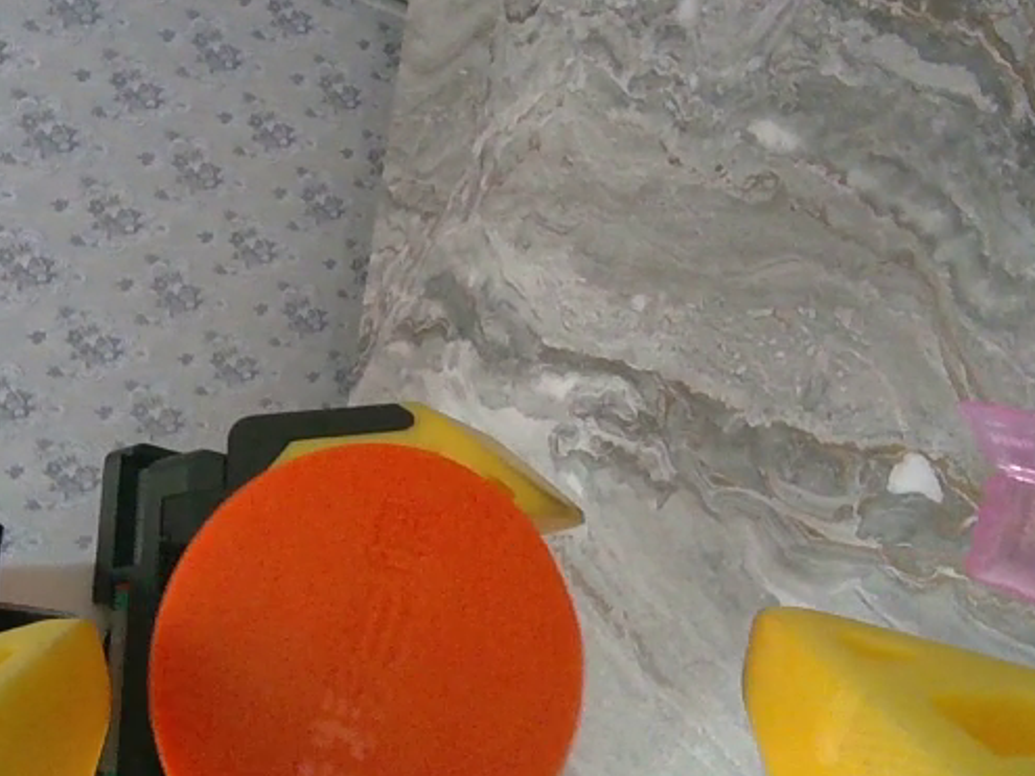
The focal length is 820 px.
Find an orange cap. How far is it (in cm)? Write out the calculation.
Pixel: (364, 657)
Endpoints: (153, 644), (580, 644)
Size in the image = 580 - 153 = 427 px
Real size ≈ 5.0 cm
Depth = focal length * real size / size in the image = 820 * 5.0 / 427 = 9.6 cm
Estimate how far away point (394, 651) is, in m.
0.096
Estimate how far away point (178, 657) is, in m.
0.094
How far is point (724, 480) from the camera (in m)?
0.403
